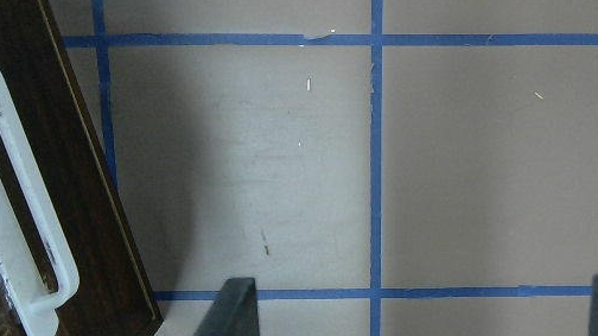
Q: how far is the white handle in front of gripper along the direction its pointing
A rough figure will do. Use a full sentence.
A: Looking down the gripper's axis, the fingertips are behind the white handle by 7 in.
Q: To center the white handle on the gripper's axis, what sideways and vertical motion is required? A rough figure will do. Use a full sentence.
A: Pointing the fingers straight at the white handle calls for a shift of 9 in left and 4 in down.
